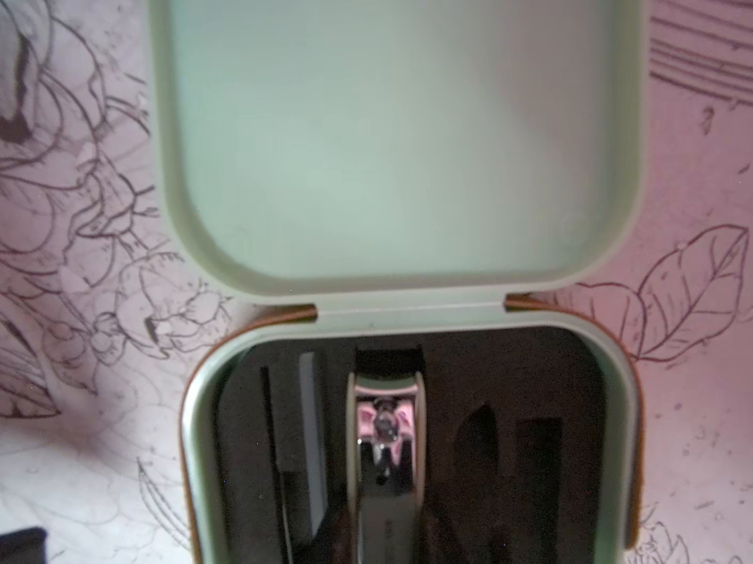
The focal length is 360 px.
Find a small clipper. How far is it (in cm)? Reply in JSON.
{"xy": [383, 401], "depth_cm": 8.0}
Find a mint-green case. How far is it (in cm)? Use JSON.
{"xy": [400, 153], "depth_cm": 8.8}
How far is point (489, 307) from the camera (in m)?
0.084
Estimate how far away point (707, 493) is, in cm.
11.3
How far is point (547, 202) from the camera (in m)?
0.094
